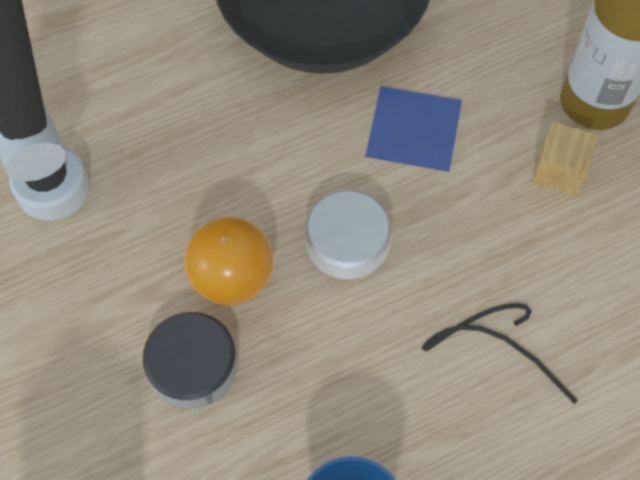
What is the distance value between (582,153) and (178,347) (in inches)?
17.12

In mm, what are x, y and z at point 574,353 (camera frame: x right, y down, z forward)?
(240, 107, 919)

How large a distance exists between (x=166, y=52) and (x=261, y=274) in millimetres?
319

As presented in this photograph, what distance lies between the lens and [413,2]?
1080 mm

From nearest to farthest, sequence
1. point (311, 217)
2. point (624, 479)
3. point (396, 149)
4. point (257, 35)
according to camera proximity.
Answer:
point (624, 479) → point (311, 217) → point (396, 149) → point (257, 35)

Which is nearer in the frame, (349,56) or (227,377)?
(227,377)

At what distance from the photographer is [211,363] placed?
0.881 metres

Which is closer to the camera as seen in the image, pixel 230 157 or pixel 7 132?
pixel 7 132

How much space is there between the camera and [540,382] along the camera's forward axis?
2.976 feet

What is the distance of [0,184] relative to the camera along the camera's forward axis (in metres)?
1.005

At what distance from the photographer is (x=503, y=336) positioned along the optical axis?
0.921m

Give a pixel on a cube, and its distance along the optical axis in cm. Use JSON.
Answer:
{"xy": [565, 158], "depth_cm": 95.8}

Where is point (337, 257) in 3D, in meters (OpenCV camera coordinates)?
(0.017, 0.017, 0.926)

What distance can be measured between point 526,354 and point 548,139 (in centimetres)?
21.7

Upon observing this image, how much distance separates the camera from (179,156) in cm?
101.7

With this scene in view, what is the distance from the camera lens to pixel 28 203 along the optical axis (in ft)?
3.142

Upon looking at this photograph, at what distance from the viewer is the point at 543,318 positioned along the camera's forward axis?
0.935 meters

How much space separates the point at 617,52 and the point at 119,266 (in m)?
0.520
